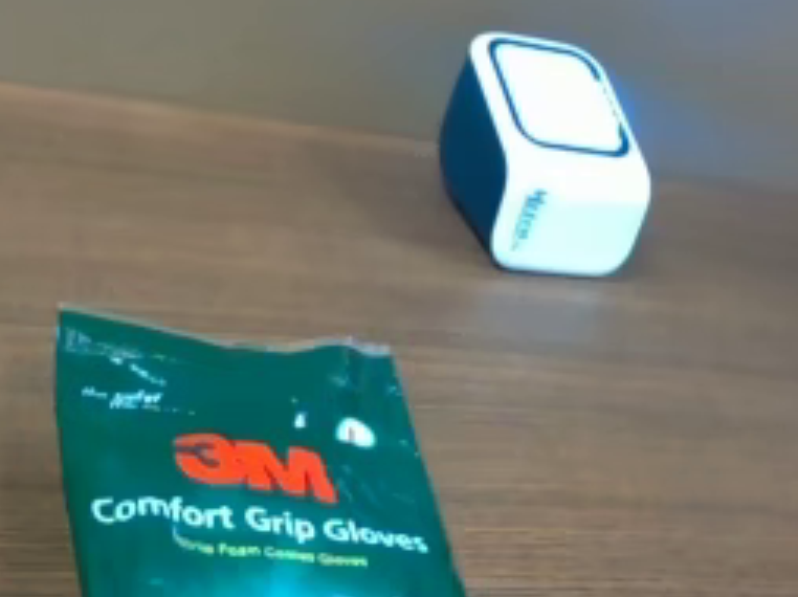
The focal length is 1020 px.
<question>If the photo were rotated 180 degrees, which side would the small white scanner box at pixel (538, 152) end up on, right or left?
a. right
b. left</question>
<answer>b</answer>
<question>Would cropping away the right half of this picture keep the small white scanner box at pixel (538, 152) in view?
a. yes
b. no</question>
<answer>b</answer>
